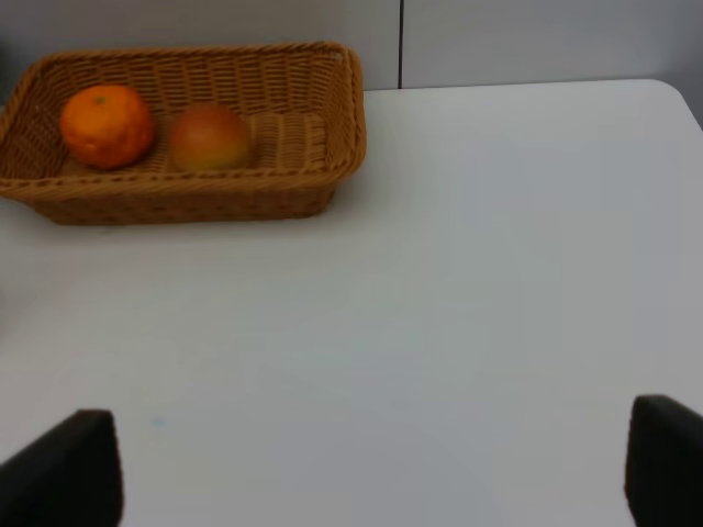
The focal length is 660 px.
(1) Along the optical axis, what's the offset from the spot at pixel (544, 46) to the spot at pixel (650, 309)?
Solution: -15.7 centimeters
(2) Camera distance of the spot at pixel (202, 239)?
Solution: 51.3 centimeters
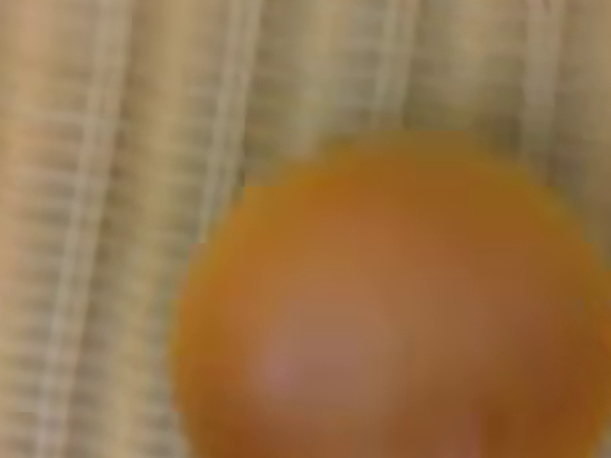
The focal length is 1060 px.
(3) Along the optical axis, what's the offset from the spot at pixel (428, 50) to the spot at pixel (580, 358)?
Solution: -4.1 centimeters
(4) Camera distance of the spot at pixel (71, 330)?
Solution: 20.0 centimeters
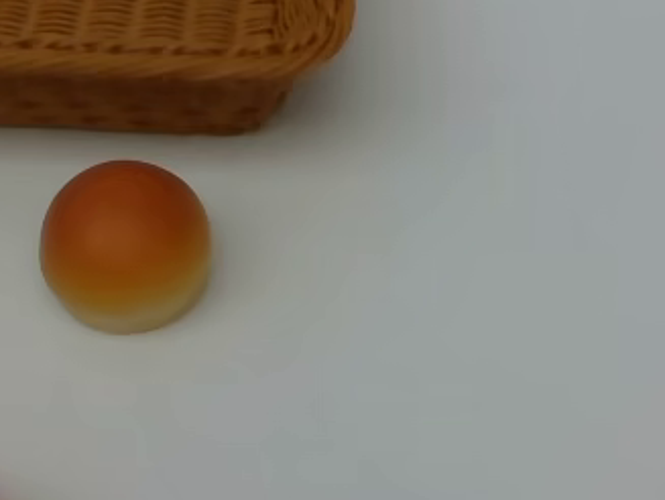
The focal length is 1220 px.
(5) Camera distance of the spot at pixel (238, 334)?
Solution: 45.5 centimeters
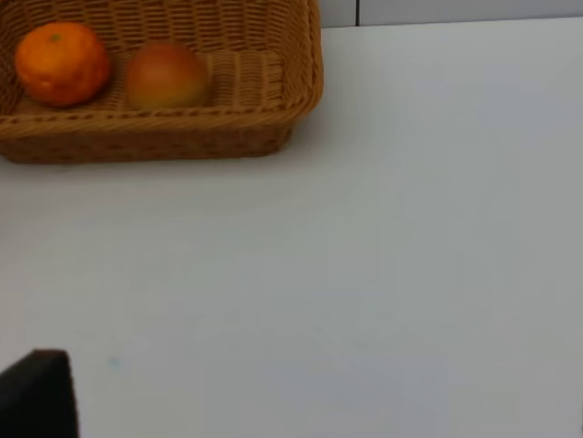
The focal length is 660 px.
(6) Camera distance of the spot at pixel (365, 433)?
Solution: 37.3 centimeters
